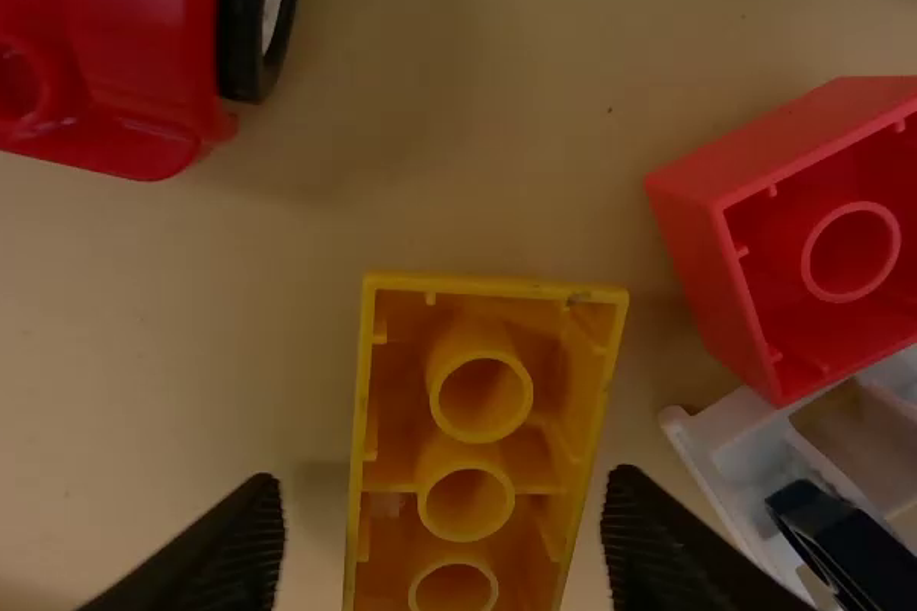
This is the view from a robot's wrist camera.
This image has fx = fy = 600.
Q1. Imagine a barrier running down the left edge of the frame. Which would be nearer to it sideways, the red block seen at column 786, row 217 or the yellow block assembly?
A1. the yellow block assembly

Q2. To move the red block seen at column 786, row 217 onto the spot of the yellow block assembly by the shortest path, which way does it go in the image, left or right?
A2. left

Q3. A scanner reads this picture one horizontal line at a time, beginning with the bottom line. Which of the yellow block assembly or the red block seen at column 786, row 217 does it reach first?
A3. the yellow block assembly

